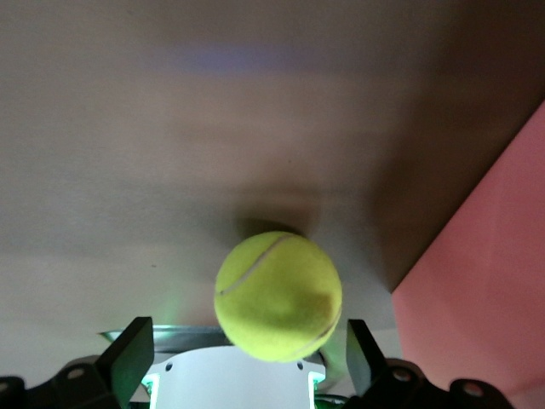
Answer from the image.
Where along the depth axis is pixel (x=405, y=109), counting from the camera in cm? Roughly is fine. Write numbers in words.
thirteen centimetres
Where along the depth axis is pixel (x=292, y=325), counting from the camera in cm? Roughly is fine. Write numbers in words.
fifteen centimetres
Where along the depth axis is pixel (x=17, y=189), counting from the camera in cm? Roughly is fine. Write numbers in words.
fifteen centimetres
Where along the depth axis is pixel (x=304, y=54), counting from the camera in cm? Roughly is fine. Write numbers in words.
eleven centimetres
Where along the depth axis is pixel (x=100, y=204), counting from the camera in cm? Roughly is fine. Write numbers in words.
sixteen centimetres
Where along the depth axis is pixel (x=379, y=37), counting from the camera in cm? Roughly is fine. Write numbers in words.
eleven centimetres
